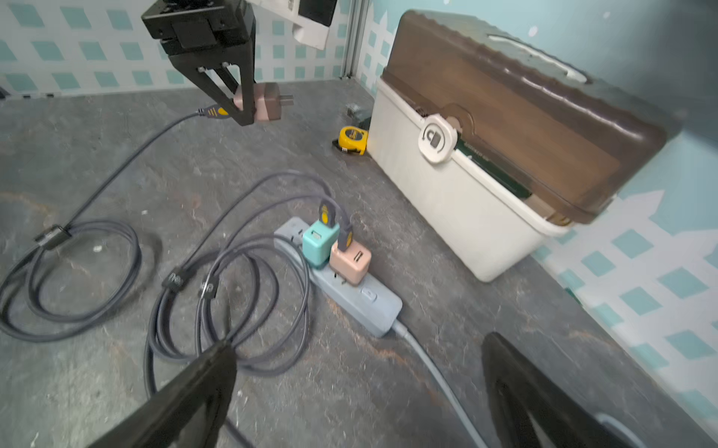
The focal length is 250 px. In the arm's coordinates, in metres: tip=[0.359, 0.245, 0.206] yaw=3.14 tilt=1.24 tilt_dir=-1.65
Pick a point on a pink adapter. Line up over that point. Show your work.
Pink adapter: pixel (350, 261)
Spot straight below the gripper: (309, 427)
Offset right in the image ≈ 0.019 m
Offset up in the image ≈ 0.119 m
Image right, in the arm's axes = (cos(yaw), sin(yaw)) = (cos(3.14), sin(3.14)) = (-1.000, 0.002)
Image up, in the arm's axes = (-sin(yaw), cos(yaw)) = (-0.002, -1.000)
Move = offset right · image right + offset up · image up = 0.019 · (-1.000, 0.002) + 0.119 · (-0.002, -1.000) = (-0.019, -0.119) m
New position = tip + move = (0.359, 0.245) + (-0.019, -0.119) = (0.340, 0.126) m
Length of the move = √((-0.019)² + (-0.119)²) = 0.121 m
Lined up to begin with (within 0.02 m)? 0.121 ≥ 0.02, so no
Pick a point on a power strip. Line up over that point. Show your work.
Power strip: pixel (361, 302)
Spot straight below the gripper: (309, 427)
Offset right in the image ≈ 0.041 m
Offset up in the image ≈ 0.101 m
Image right, in the arm's axes = (cos(yaw), sin(yaw)) = (cos(3.14), sin(3.14)) = (-1.000, 0.002)
Image up, in the arm's axes = (-sin(yaw), cos(yaw)) = (-0.002, -1.000)
Move = offset right · image right + offset up · image up = 0.041 · (-1.000, 0.002) + 0.101 · (-0.002, -1.000) = (-0.041, -0.101) m
New position = tip + move = (0.359, 0.245) + (-0.041, -0.101) = (0.318, 0.144) m
Length of the move = √((-0.041)² + (-0.101)²) = 0.109 m
Lined up to begin with (within 0.02 m)? 0.109 ≥ 0.02, so no
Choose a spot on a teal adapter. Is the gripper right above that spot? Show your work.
Teal adapter: pixel (319, 242)
Spot straight below the gripper: (309, 427)
Offset right in the image ≈ -0.014 m (measured in the arm's xy plane; from this camera angle, the point appears right of the landing spot)
Offset up in the image ≈ 0.136 m
Image right, in the arm's axes = (cos(yaw), sin(yaw)) = (cos(3.14), sin(3.14)) = (-1.000, 0.002)
Image up, in the arm's axes = (-sin(yaw), cos(yaw)) = (-0.002, -1.000)
Move = offset right · image right + offset up · image up = -0.014 · (-1.000, 0.002) + 0.136 · (-0.002, -1.000) = (0.014, -0.136) m
New position = tip + move = (0.359, 0.245) + (0.014, -0.136) = (0.373, 0.109) m
Length of the move = √(0.014² + (-0.136)²) = 0.137 m
Lined up (within 0.02 m)? 0.137 ≥ 0.02, so no
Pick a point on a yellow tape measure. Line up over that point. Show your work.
Yellow tape measure: pixel (353, 140)
Spot straight below the gripper: (309, 427)
Offset right in the image ≈ 0.026 m
Offset up in the image ≈ 0.399 m
Image right, in the arm's axes = (cos(yaw), sin(yaw)) = (cos(3.14), sin(3.14)) = (-1.000, 0.002)
Image up, in the arm's axes = (-sin(yaw), cos(yaw)) = (-0.002, -1.000)
Move = offset right · image right + offset up · image up = 0.026 · (-1.000, 0.002) + 0.399 · (-0.002, -1.000) = (-0.027, -0.399) m
New position = tip + move = (0.359, 0.245) + (-0.027, -0.399) = (0.332, -0.154) m
Length of the move = √((-0.027)² + (-0.399)²) = 0.400 m
Lined up to begin with (within 0.02 m)? 0.400 ≥ 0.02, so no
